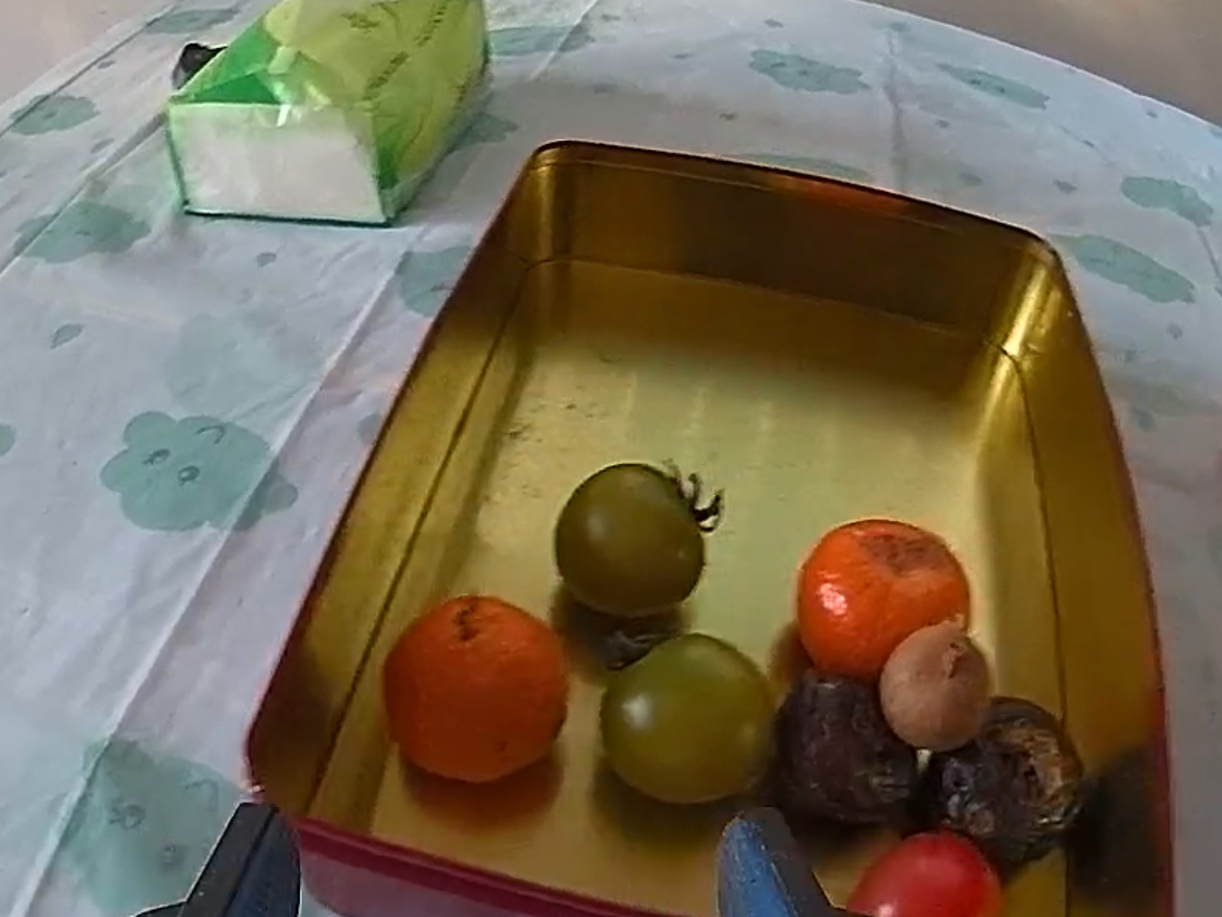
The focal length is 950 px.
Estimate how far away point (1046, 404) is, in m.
0.26
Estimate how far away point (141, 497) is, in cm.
26.5
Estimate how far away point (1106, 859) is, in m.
0.17
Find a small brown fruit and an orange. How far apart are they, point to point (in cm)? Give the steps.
Small brown fruit: pixel (933, 692), depth ≈ 17.6 cm
Orange: pixel (478, 671), depth ≈ 19.0 cm
Gap in the image plane ≈ 9.1 cm
Depth gap = 19.0 − 17.6 = 1.4 cm
Straight-line distance = √(gap in the image plane² + depth gap²) = √(9.1² + 1.4²) = 9.2 cm
